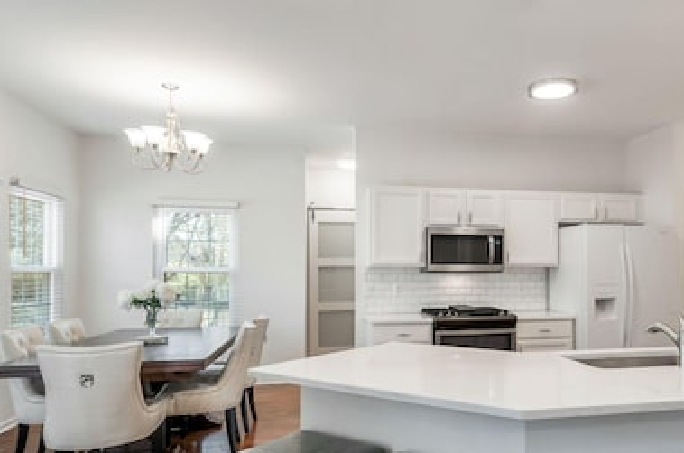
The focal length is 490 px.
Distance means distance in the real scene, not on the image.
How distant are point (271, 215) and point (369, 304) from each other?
64.7 inches

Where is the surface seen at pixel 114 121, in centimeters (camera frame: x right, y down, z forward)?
(-206, -95, 521)

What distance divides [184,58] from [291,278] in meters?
2.77

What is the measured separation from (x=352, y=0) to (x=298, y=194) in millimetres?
3288

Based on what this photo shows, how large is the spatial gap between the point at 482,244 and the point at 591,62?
1.91 meters

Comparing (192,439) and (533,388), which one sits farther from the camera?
(192,439)

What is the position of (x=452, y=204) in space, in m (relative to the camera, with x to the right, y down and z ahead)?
(1.07, -0.20, 4.65)

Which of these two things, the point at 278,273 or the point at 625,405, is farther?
the point at 278,273

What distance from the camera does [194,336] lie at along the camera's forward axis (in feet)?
14.3

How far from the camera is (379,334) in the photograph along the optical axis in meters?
4.30

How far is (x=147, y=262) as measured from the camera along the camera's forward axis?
5703 mm

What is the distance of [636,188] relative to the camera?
4.82 metres

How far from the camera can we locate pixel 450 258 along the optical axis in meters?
4.53

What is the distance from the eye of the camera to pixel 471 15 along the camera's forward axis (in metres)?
2.70

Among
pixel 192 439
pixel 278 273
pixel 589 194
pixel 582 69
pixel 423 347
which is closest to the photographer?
pixel 423 347

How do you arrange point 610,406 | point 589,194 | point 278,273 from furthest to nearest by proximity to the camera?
point 278,273, point 589,194, point 610,406

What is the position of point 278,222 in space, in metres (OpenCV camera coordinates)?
(-0.66, -0.02, 5.79)

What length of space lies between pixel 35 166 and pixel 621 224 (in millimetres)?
5408

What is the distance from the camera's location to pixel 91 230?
226 inches

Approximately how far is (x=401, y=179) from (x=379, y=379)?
333 centimetres

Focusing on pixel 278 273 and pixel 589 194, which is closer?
pixel 589 194

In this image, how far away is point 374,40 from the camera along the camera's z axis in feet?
10.2

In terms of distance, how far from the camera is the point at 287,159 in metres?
5.86
